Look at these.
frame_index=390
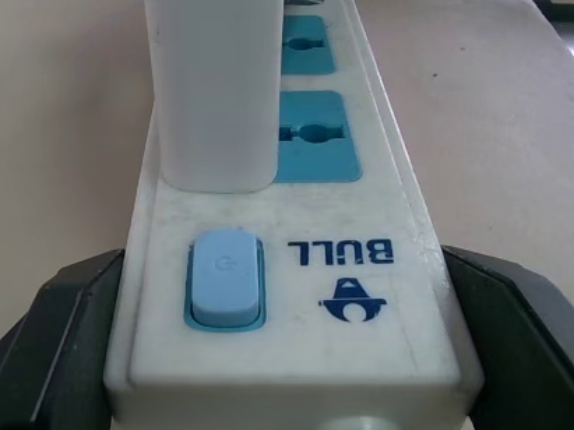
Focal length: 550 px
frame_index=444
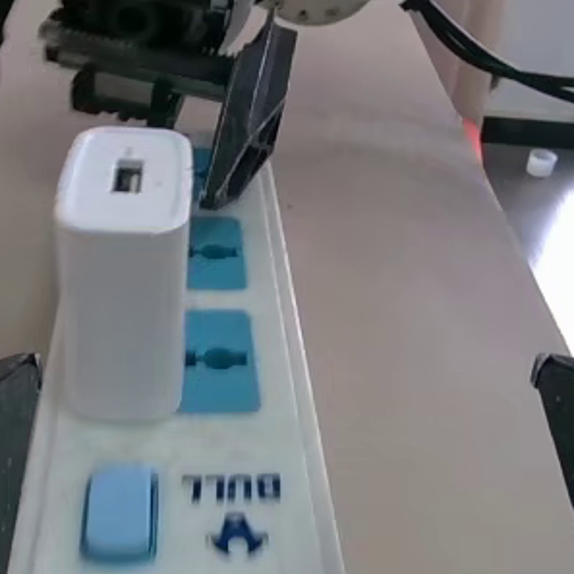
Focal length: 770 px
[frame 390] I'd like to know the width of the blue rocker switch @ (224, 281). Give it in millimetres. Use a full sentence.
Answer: The span of the blue rocker switch @ (224, 281) from edge to edge is 12 mm.
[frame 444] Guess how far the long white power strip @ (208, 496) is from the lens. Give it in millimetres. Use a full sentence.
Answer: Seen from the camera, the long white power strip @ (208, 496) lies at a depth of 142 mm.
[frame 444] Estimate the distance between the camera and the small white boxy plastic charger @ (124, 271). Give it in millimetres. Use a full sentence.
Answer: Looking through the camera, the small white boxy plastic charger @ (124, 271) is about 133 mm away.
